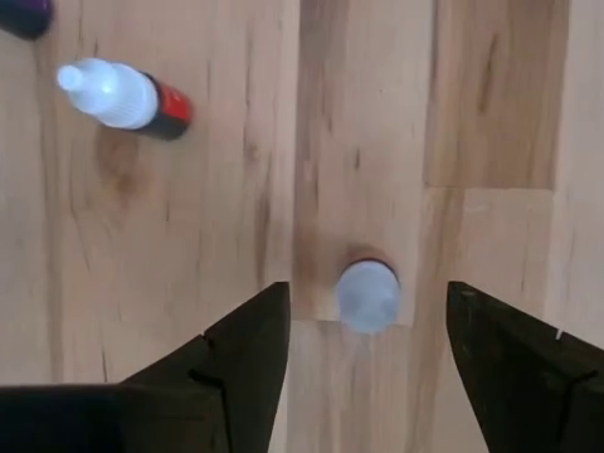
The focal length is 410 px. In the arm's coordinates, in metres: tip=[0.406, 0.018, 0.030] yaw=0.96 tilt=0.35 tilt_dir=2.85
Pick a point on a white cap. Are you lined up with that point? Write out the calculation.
White cap: at (368, 288)
Where the gripper would land: (373, 296)
Gap right in the picture ~ -0.002 m
Gap up in the picture ~ 0.002 m
Picture right, in the arm's axes = (cos(yaw), sin(yaw)) = (cos(0.96), sin(0.96)) = (0.574, 0.819)
Picture up, in the arm's axes = (-sin(yaw), cos(yaw)) = (-0.819, 0.574)
Move = gap right * picture right + gap up * picture up = -0.002 * (0.574, 0.819) + 0.002 * (-0.819, 0.574) = (-0.003, 0.000) m
New position = tip + move = (0.406, 0.018) + (-0.003, 0.000) = (0.403, 0.018) m
Length of the move = sqrt((-0.003)**2 + 0.000**2) = 0.003 m
Lined up (within 0.02 m)? 0.003 < 0.02, so yes
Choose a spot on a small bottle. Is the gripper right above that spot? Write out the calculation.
Small bottle: at (113, 92)
Where the gripper would land: (373, 296)
Gap right in the picture ~ -0.068 m
Gap up in the picture ~ 0.053 m
Picture right, in the arm's axes = (cos(yaw), sin(yaw)) = (cos(0.96), sin(0.96)) = (0.574, 0.819)
Picture up, in the arm's axes = (-sin(yaw), cos(yaw)) = (-0.819, 0.574)
Move = gap right * picture right + gap up * picture up = -0.068 * (0.574, 0.819) + 0.053 * (-0.819, 0.574) = (-0.082, -0.025) m
New position = tip + move = (0.406, 0.018) + (-0.082, -0.025) = (0.324, -0.007) m
Length of the move = sqrt((-0.082)**2 + (-0.025)**2) = 0.086 m
Lined up (within 0.02 m)? 0.086 >= 0.02, so no
